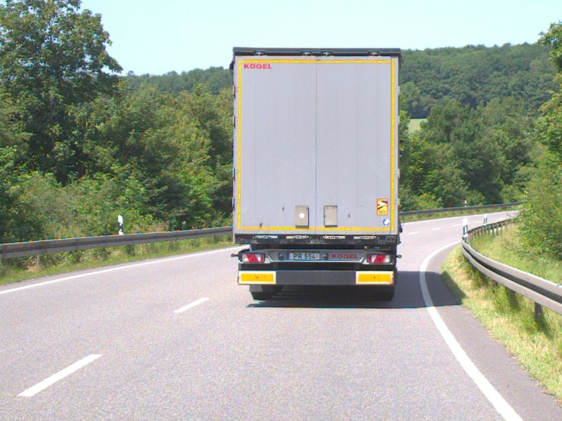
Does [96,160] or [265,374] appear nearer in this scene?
[265,374]

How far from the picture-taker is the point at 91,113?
246 ft

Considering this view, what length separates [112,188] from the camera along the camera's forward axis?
236 ft

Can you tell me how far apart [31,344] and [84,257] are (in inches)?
996

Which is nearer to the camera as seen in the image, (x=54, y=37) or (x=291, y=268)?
(x=291, y=268)

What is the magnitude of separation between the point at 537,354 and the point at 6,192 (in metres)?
30.6

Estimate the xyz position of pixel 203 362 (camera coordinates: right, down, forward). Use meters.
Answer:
(-0.78, 1.52, 18.23)

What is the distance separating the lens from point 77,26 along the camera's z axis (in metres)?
74.3

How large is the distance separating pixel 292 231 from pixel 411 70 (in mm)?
2931

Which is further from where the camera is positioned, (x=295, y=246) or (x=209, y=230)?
(x=209, y=230)

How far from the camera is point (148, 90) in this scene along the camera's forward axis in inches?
2939

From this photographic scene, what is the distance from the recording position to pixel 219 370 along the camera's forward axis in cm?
1739

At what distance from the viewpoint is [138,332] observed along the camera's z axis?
22.5 meters

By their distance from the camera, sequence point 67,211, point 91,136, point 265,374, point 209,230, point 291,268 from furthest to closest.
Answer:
point 91,136 → point 209,230 → point 67,211 → point 291,268 → point 265,374

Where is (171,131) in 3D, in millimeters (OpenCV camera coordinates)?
(-4465, -3225, 74531)

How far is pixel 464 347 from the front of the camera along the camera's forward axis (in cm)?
2043

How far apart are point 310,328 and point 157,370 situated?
6.28 metres

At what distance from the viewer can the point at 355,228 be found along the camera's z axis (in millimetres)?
26748

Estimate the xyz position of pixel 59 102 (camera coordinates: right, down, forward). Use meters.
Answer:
(-8.92, -4.33, 73.63)

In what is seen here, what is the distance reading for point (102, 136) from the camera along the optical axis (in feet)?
246

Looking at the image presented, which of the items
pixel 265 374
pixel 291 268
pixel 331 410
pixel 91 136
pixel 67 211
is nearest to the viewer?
pixel 331 410

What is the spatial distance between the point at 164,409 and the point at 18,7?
6465cm

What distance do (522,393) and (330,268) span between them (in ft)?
46.8
